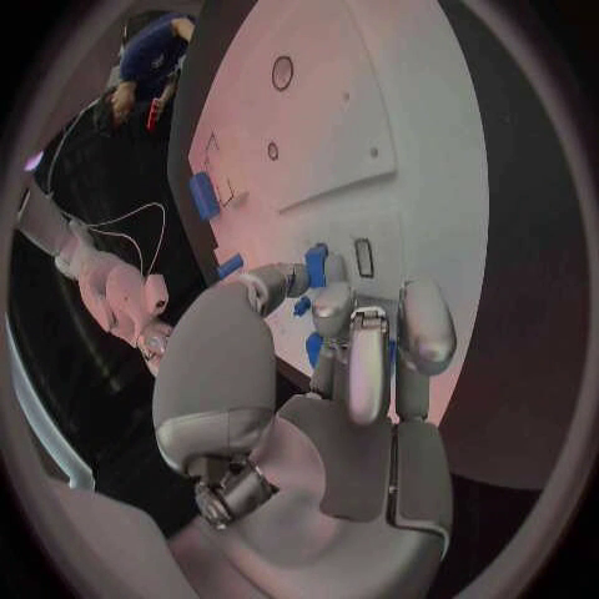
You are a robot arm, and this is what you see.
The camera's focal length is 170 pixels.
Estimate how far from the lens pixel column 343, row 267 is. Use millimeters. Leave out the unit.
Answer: 125
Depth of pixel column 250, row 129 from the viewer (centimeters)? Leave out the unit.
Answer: 12.1
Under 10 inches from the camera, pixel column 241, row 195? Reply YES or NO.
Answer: YES
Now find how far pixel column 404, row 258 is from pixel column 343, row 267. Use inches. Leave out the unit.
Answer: 1.8
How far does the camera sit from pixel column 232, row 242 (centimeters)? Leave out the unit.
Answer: 25.4
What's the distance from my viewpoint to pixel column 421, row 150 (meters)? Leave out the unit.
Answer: 0.063
